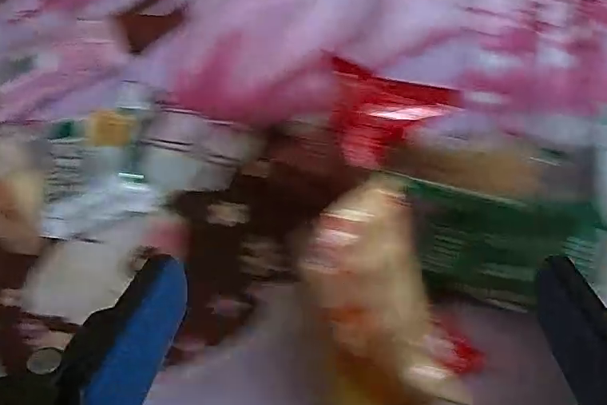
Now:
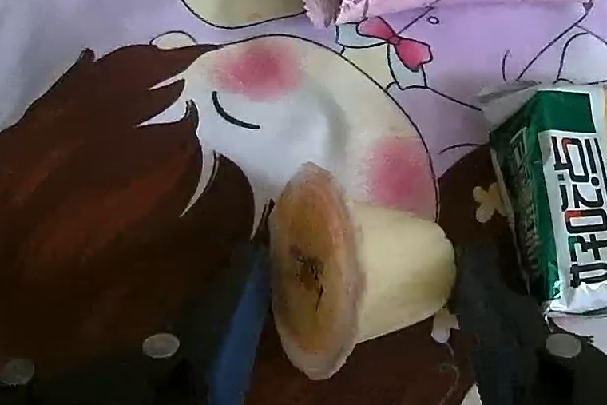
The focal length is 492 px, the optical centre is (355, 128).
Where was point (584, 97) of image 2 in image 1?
[86, 120]
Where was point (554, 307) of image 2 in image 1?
[49, 217]
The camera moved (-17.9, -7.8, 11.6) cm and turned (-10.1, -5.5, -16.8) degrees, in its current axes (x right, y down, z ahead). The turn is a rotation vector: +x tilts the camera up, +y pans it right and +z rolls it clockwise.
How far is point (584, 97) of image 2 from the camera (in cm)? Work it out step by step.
Match in image 1: (86, 120)
Lens distortion: too large to triangulate
Depth by eye ~ 12.9 cm
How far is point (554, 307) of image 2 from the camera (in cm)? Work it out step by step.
Match in image 1: (49, 217)
Lens distortion: too large to triangulate
Depth by eye ~ 10.4 cm
